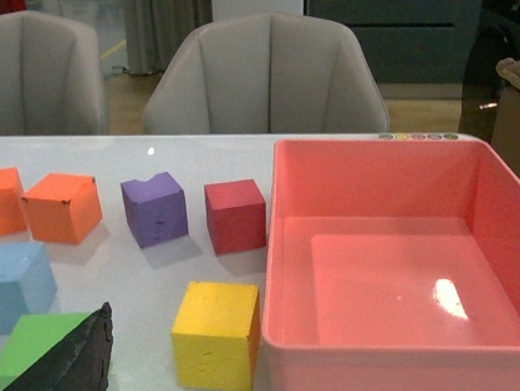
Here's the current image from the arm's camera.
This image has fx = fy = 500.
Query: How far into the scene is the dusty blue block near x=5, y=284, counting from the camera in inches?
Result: 17.0 inches
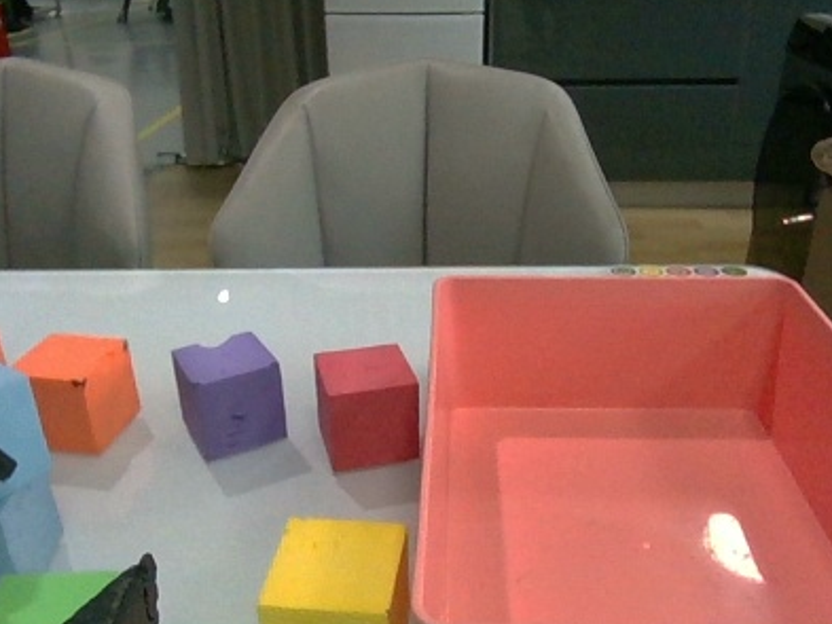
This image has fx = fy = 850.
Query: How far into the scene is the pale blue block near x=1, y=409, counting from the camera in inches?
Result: 16.7 inches
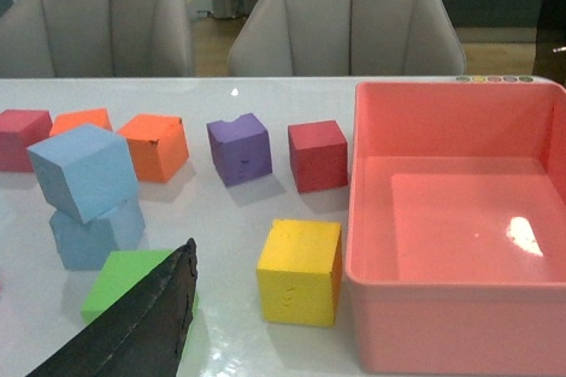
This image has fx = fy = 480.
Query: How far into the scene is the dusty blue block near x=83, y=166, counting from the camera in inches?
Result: 16.0 inches
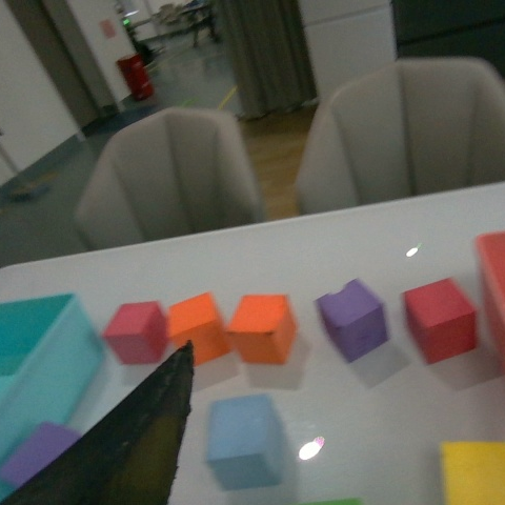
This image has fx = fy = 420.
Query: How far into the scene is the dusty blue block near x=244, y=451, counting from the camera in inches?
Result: 14.4 inches
